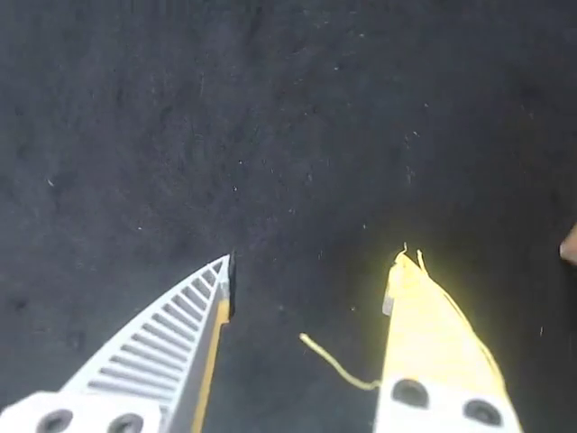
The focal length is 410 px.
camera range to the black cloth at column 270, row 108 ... 18.6 centimetres
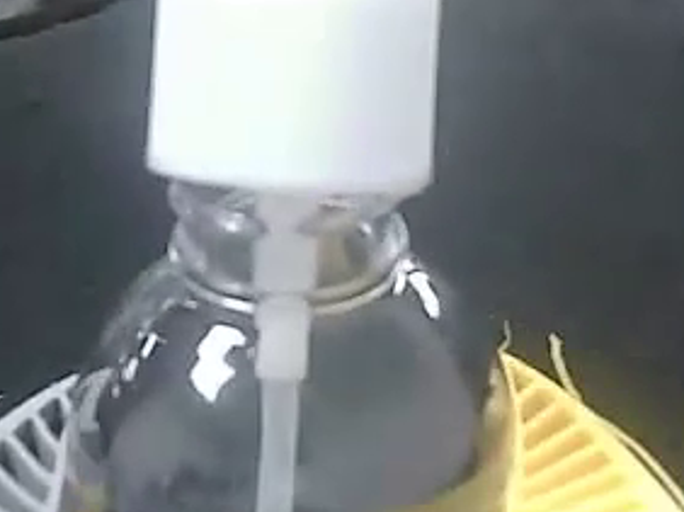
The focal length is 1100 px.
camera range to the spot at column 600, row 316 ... 25.0 centimetres
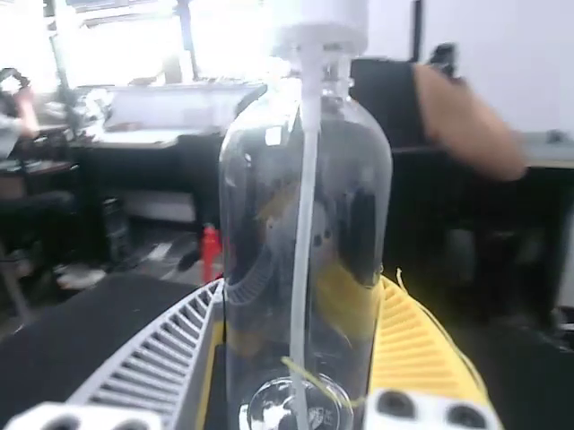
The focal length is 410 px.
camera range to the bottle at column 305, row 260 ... 10.0 centimetres
